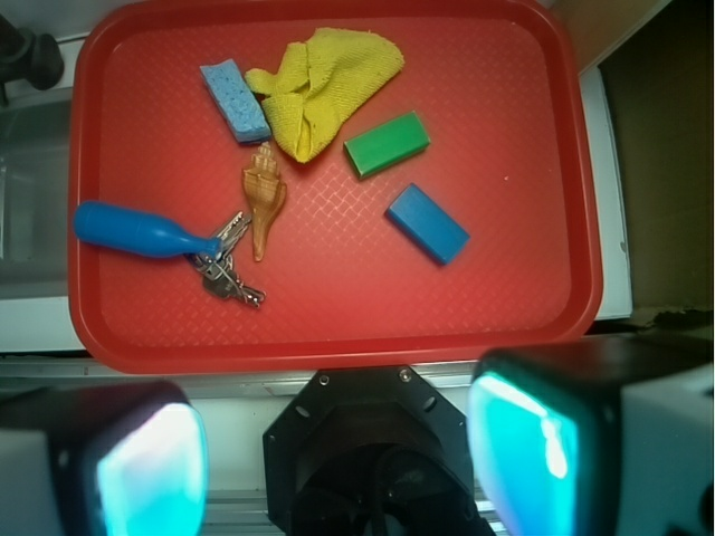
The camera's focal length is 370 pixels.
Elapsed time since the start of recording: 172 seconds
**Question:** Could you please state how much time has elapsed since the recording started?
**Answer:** 172 seconds.

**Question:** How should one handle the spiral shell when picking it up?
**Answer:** Gently, without squeezing hard.

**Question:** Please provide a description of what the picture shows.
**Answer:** A red tray seen from above holds a yellow cloth, a blue sponge, a green block, a blue block, a spiral shell, a bunch of keys and a blue bottle-shaped object, with parts of a gripper visible at the lower edge.

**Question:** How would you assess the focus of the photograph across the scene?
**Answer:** The items on the tray are reasonably sharp, whereas the gripper parts in the foreground are blurred.

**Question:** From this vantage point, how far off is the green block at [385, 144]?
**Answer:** Depth: 10.8 inches.

